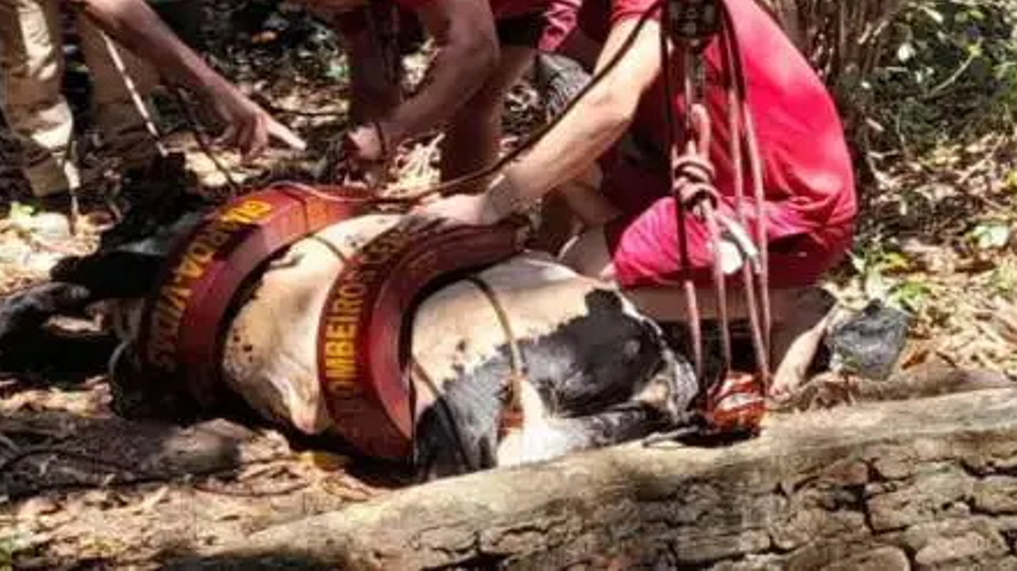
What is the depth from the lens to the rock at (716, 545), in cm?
393.8
